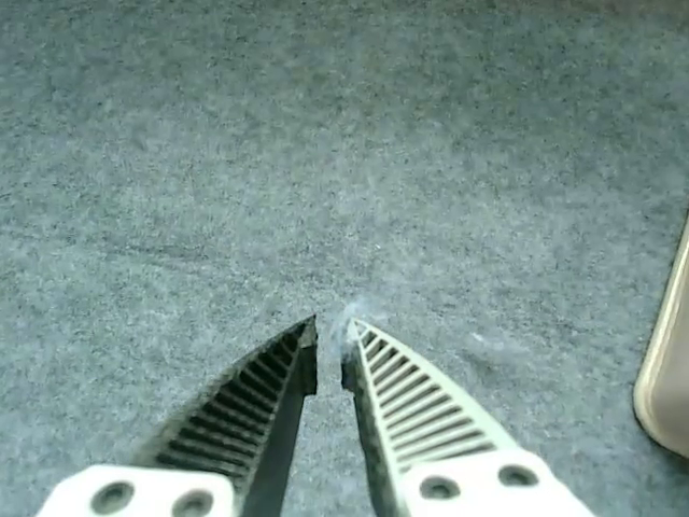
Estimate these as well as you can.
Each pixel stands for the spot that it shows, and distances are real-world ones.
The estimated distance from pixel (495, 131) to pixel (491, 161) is 1.8 cm.
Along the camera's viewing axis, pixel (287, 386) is 10.9 cm out.
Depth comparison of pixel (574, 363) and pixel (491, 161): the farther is pixel (491, 161).
